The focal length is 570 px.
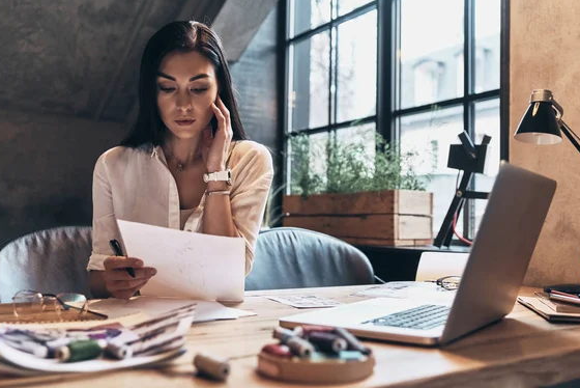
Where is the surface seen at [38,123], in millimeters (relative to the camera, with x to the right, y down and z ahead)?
(-2022, -563, 4578)

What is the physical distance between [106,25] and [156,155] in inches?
114

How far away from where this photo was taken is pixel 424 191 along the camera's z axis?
296cm

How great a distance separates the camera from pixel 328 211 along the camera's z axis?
323cm

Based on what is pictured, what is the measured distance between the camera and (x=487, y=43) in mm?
2956

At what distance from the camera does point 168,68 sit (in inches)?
66.6

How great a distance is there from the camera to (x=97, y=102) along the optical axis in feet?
15.5

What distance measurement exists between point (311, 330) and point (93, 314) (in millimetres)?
525

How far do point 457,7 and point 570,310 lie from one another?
2386 millimetres

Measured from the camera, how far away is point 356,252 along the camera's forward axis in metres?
2.24

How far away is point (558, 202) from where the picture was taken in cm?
177

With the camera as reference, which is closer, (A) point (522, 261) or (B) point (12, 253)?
(A) point (522, 261)

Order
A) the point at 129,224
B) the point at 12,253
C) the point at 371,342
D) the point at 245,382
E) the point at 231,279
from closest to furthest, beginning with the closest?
the point at 245,382 → the point at 371,342 → the point at 129,224 → the point at 231,279 → the point at 12,253

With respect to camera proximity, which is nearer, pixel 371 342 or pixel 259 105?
pixel 371 342

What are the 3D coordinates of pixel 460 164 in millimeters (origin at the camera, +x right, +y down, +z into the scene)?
(742, -129, 2493)

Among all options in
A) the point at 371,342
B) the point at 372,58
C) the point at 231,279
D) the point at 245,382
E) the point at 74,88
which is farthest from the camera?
the point at 74,88

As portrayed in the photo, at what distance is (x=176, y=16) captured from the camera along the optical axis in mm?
4388

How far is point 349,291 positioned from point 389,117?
220 cm

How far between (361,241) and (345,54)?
5.39 feet

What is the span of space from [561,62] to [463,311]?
1.25 metres

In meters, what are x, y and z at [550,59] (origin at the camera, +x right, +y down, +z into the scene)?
(0.82, -0.42, 1.81)

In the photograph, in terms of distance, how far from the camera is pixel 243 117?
4.66 metres

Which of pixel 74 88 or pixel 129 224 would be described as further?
pixel 74 88
